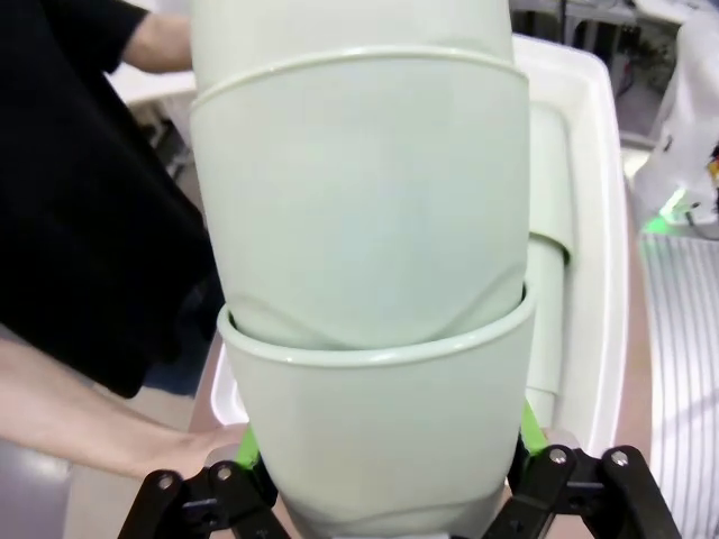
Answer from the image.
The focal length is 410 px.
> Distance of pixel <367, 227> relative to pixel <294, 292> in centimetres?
2
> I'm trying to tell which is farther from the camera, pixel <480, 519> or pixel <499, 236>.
pixel <480, 519>
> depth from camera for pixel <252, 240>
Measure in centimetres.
7
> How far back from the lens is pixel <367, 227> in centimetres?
6
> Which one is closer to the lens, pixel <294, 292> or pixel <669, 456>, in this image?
pixel <294, 292>
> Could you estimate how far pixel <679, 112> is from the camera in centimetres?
54
